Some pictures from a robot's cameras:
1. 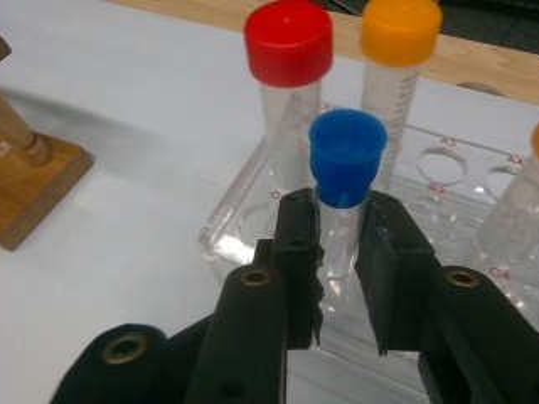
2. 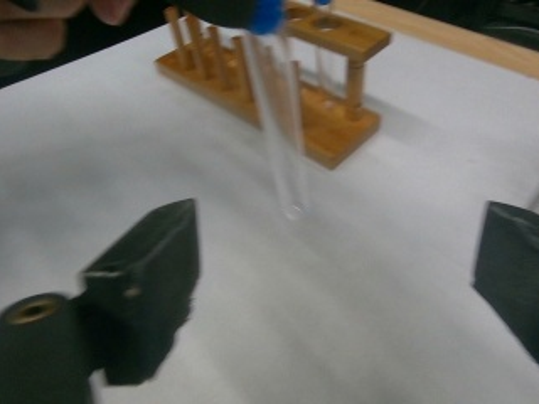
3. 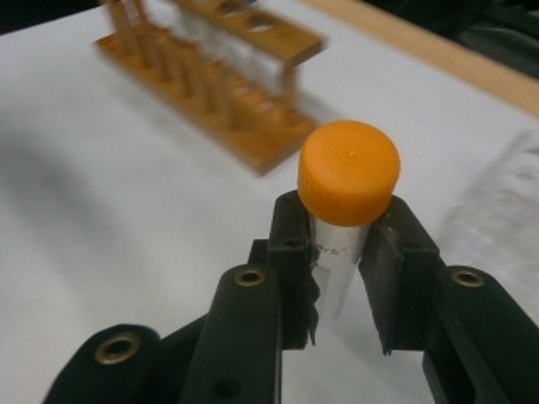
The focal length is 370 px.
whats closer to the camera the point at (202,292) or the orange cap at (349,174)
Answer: The orange cap at (349,174).
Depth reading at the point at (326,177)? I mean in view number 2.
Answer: 0.282 m.
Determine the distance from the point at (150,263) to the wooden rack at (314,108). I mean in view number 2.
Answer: 0.269 m.
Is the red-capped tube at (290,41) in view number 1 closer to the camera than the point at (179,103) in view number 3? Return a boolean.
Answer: True
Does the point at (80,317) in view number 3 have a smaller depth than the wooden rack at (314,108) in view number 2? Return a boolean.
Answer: True
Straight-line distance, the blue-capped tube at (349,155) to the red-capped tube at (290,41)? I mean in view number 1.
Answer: 0.032 m.
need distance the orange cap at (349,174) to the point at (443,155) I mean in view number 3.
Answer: 0.250 m.
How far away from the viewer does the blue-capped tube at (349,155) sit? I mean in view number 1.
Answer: 0.067 m.
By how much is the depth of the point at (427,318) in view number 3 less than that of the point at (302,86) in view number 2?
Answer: 0.262 m.
